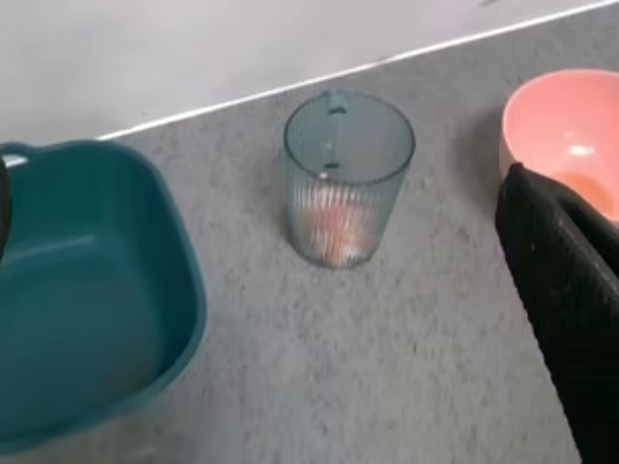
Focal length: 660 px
Need depth of the tub seen at [86, 313] from the camera. Give it in centimeters. Number only.
45.9

What's the distance between the tub seen at [86, 313] and the pink bowl seen at [615, 148] in centimeters? Number only.
42.2

Quick one: depth of the pink bowl seen at [615, 148] in centimeters? Number only.
54.8

what depth is point [132, 432] at
Give it in centimeters. Number only.
41.7

